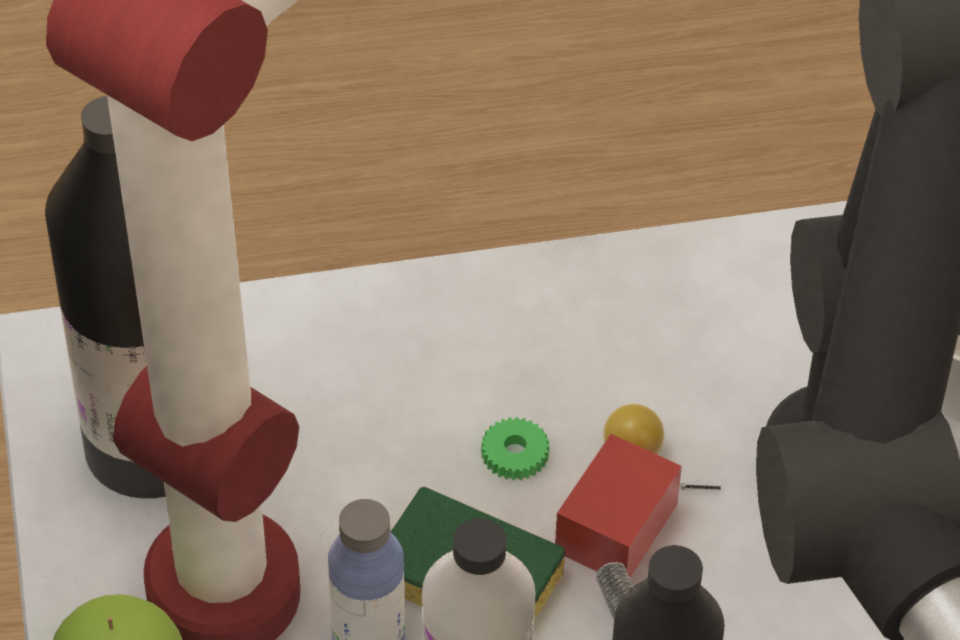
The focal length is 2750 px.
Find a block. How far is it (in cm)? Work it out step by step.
Location: (618, 506)
Opposite edges: (581, 563), (652, 453)
Apparent size = sqrt((652 - 581)**2 + (563 - 453)**2) = 131 px
Actual size ~ 8.3 cm
Distance from the camera = focal length * actual size / apparent size = 2750 * 8.3 / 131 = 174.2 cm
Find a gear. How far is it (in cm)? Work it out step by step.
Location: (511, 460)
Opposite edges: (481, 449), (548, 449)
Apparent size = 548 - 481 = 67 px
Actual size ~ 4.4 cm
Distance from the camera = focal length * actual size / apparent size = 2750 * 4.4 / 67 = 180.6 cm
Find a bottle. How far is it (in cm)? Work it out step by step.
Location: (478, 589)
Opposite edges: (425, 578), (531, 578)
Apparent size = 531 - 425 = 106 px
Actual size ~ 6.1 cm
Distance from the camera = focal length * actual size / apparent size = 2750 * 6.1 / 106 = 158.3 cm
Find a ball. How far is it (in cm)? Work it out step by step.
Location: (636, 426)
Opposite edges: (606, 420), (664, 432)
Apparent size = sqrt((664 - 606)**2 + (432 - 420)**2) = 59 px
Actual size ~ 3.8 cm
Distance from the camera = focal length * actual size / apparent size = 2750 * 3.8 / 59 = 177.1 cm
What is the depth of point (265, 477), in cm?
159.2
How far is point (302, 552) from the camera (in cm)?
174.6
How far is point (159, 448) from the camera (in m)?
1.566
